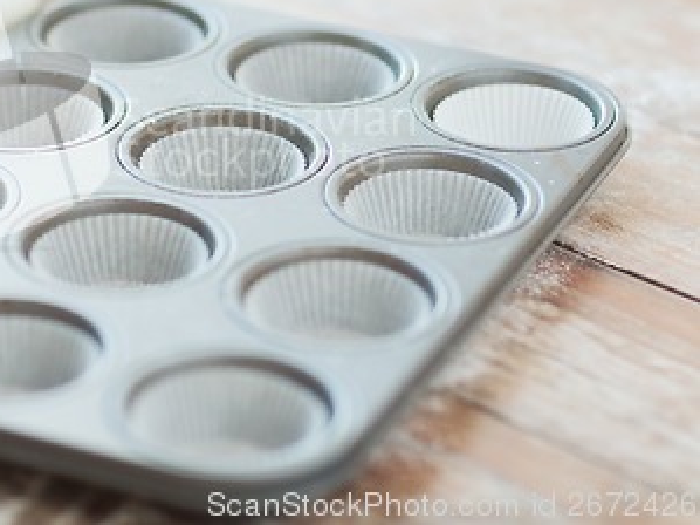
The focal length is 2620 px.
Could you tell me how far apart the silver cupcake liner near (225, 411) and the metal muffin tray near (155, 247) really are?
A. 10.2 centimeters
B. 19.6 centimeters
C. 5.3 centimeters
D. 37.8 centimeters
A.

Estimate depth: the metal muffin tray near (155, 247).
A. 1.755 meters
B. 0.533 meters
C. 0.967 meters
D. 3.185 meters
C.

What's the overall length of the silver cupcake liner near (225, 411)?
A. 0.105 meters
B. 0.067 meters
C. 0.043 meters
B.

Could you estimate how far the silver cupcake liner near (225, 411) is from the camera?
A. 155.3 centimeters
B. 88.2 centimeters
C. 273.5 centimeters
B.

